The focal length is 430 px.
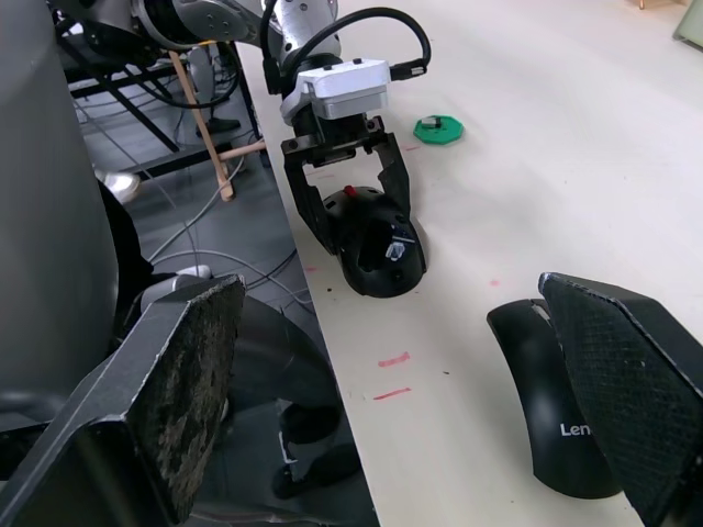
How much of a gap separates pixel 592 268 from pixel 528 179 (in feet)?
0.330

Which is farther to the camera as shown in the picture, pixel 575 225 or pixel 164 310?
pixel 575 225

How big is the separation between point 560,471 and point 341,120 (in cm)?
23.9

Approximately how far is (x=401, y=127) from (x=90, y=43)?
0.292 metres

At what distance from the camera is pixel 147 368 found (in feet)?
0.197

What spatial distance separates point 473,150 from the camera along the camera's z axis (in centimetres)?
38.8

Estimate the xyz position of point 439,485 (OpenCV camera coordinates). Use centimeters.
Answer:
(4.5, 11.3, 21.3)

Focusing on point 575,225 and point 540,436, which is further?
point 575,225

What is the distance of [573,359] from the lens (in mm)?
89

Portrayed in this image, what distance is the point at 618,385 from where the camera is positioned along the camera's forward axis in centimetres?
7.4

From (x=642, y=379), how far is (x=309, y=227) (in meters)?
0.267

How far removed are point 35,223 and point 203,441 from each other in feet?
0.659

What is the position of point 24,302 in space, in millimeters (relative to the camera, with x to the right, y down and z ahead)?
(-164, 20, 211)

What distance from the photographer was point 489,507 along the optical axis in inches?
8.01

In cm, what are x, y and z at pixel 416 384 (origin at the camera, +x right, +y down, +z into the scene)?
(3.9, 7.2, 25.0)

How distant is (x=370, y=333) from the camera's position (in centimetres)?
27.8

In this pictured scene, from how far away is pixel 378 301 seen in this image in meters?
0.294

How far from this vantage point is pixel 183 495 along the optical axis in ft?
0.222

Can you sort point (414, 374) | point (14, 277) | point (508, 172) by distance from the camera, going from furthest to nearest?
1. point (508, 172)
2. point (414, 374)
3. point (14, 277)

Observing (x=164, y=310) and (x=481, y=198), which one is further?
(x=481, y=198)

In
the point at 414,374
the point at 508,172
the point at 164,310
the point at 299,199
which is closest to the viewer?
the point at 164,310

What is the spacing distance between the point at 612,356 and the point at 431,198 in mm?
288

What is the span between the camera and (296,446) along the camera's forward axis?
0.873m
